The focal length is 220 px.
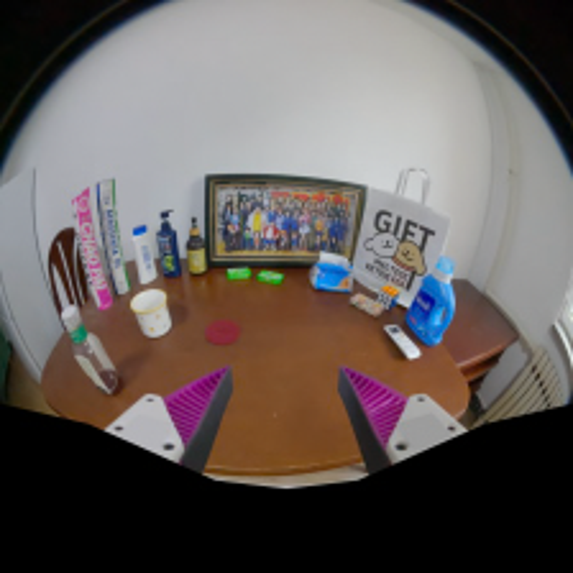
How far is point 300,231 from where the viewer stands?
2.689ft

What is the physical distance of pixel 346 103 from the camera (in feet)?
2.073

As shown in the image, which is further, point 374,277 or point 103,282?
point 374,277

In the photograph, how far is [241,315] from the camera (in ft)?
1.952

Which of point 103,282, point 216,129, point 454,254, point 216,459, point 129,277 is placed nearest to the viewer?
point 216,459

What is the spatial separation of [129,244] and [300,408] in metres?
0.928

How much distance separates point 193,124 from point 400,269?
35.43 inches

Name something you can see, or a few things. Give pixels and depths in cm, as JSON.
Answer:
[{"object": "blue bowl", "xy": [331, 272], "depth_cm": 72.3}, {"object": "small red disc", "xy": [223, 333], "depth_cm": 52.5}, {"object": "white cup", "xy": [152, 313], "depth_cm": 43.8}, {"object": "remote", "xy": [402, 338], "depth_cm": 53.1}, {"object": "small yellow-labelled bottle", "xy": [198, 249], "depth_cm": 69.9}, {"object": "blue label", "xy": [139, 257], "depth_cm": 62.5}]

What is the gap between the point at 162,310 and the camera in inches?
18.29

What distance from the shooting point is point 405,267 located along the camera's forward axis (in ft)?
2.119

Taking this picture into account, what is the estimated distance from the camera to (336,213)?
814 mm

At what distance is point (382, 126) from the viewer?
2.270 ft

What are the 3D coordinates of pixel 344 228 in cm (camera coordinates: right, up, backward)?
(22.0, 22.1, -84.2)

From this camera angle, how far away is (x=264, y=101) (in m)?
0.601

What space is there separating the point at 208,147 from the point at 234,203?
0.816 feet

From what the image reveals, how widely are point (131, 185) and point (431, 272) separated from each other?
1.131 metres

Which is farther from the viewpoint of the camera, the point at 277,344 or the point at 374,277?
the point at 374,277

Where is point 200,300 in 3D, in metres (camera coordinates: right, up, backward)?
(-0.261, -0.046, -0.635)
